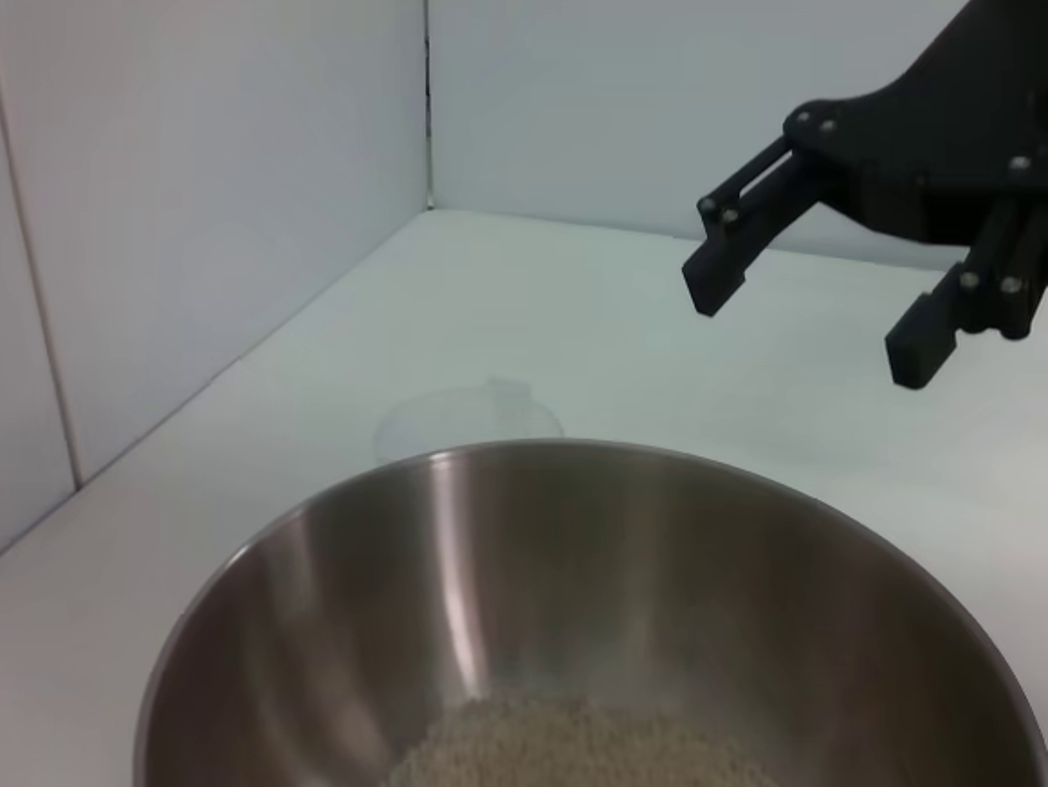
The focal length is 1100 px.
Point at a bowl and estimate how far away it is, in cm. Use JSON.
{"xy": [437, 591], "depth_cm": 38.6}
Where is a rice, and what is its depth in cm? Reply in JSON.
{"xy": [579, 742], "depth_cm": 37.6}
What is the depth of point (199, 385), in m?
0.589
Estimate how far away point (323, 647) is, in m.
0.358
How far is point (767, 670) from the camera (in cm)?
36.5
